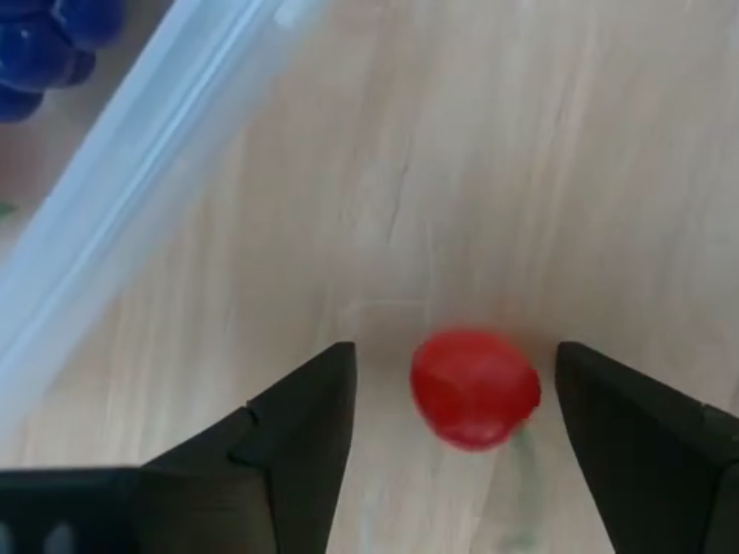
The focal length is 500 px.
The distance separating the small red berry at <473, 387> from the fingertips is 0.8 cm.
